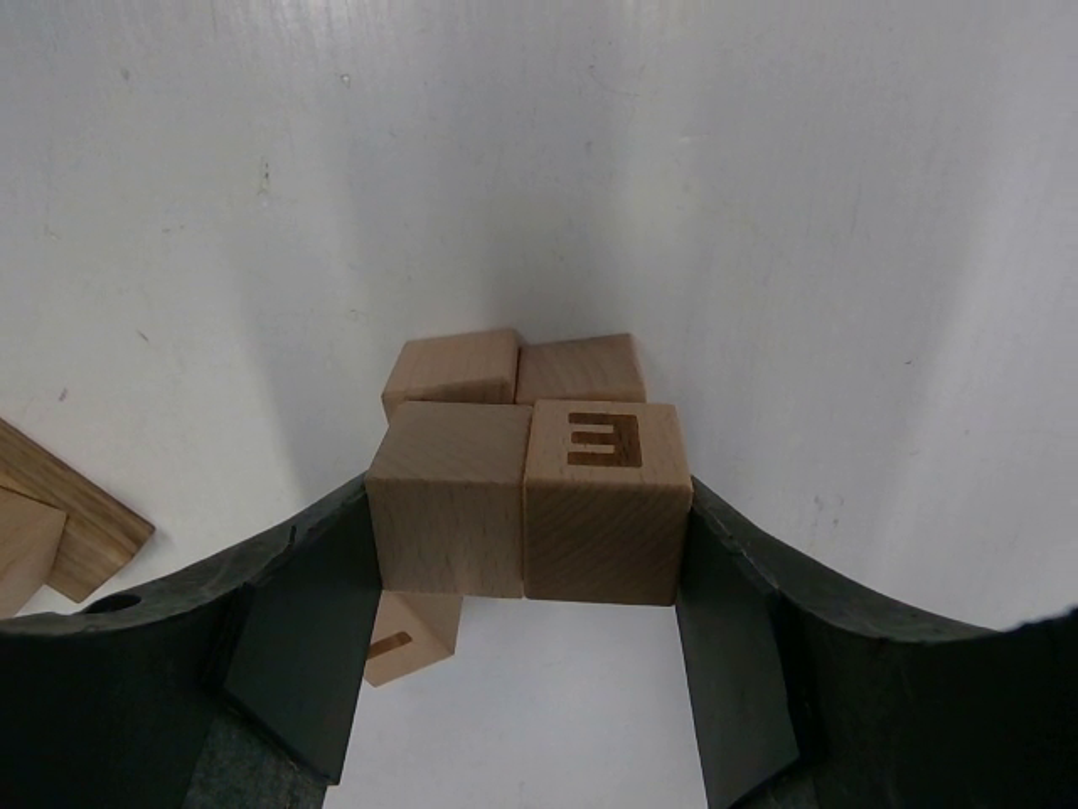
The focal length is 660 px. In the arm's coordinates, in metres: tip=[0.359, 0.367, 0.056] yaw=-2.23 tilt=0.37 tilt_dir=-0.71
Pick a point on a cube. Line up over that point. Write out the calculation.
Cube: pixel (413, 636)
Where the gripper would land: (529, 483)
Gap right in the picture ≈ -0.034 m
Gap up in the picture ≈ -0.061 m
Picture right, in the arm's axes = (cos(yaw), sin(yaw)) = (cos(-2.23), sin(-2.23)) = (-0.612, -0.790)
Picture up, in the arm's axes = (-sin(yaw), cos(yaw)) = (0.790, -0.612)
Move = gap right * picture right + gap up * picture up = -0.034 * (-0.612, -0.790) + (-0.061) * (0.790, -0.612) = (-0.027, 0.064) m
Goal = tip + move = (0.359, 0.367) + (-0.027, 0.064) = (0.332, 0.431) m
Distance to move = sqrt((-0.027)^2 + 0.064^2) = 0.069 m
Lined up before moving (within 0.02 m)? 0.069 >= 0.02, so no
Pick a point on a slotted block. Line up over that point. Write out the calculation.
Slotted block: pixel (462, 366)
Where the gripper would land: (529, 483)
Gap right in the picture ≈ -0.015 m
Gap up in the picture ≈ 0.020 m
Picture right, in the arm's axes = (cos(yaw), sin(yaw)) = (cos(-2.23), sin(-2.23)) = (-0.612, -0.790)
Picture up, in the arm's axes = (-sin(yaw), cos(yaw)) = (0.790, -0.612)
Move = gap right * picture right + gap up * picture up = -0.015 * (-0.612, -0.790) + 0.020 * (0.790, -0.612) = (0.025, 0.000) m
Goal = tip + move = (0.359, 0.367) + (0.025, 0.000) = (0.384, 0.367) m
Distance to move = sqrt(0.025^2 + 0.000^2) = 0.025 m
Lined up before moving (within 0.02 m)? 0.025 >= 0.02, so no
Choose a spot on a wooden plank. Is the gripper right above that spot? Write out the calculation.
Wooden plank: pixel (106, 531)
Where the gripper would land: (529, 483)
Gap right in the picture ≈ -0.125 m
Gap up in the picture ≈ -0.038 m
Picture right, in the arm's axes = (cos(yaw), sin(yaw)) = (cos(-2.23), sin(-2.23)) = (-0.612, -0.790)
Picture up, in the arm's axes = (-sin(yaw), cos(yaw)) = (0.790, -0.612)
Move = gap right * picture right + gap up * picture up = -0.125 * (-0.612, -0.790) + (-0.038) * (0.790, -0.612) = (0.046, 0.122) m
Goal = tip + move = (0.359, 0.367) + (0.046, 0.122) = (0.405, 0.489) m
Distance to move = sqrt(0.046^2 + 0.122^2) = 0.130 m
Lined up (within 0.02 m)? 0.130 >= 0.02, so no
